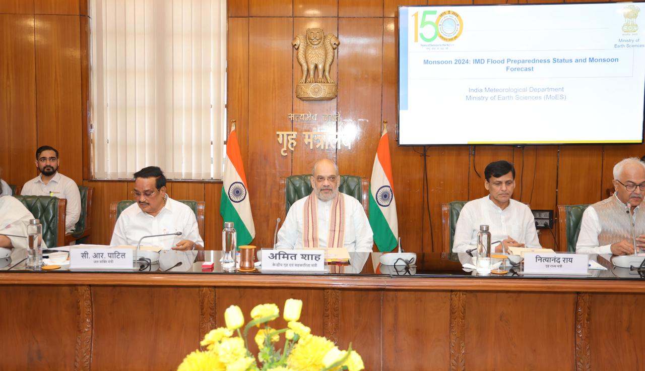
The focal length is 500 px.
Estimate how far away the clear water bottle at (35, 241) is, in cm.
232.0
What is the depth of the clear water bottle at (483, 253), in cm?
232.0
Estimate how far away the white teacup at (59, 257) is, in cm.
239.8
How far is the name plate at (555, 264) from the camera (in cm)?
219.7
